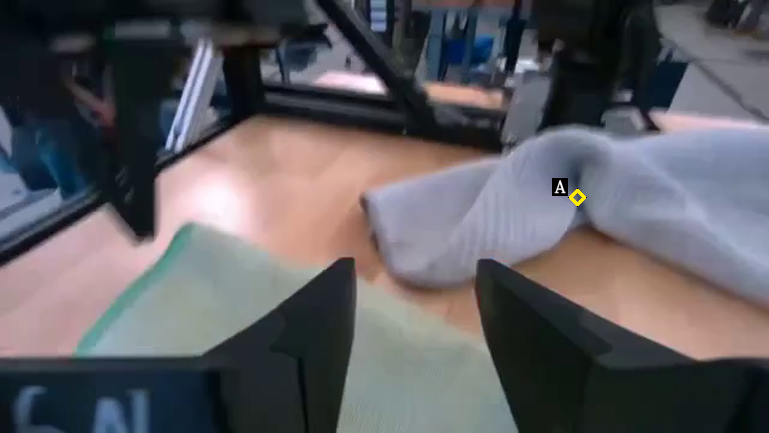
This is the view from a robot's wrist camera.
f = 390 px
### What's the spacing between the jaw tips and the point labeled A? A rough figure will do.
8 in

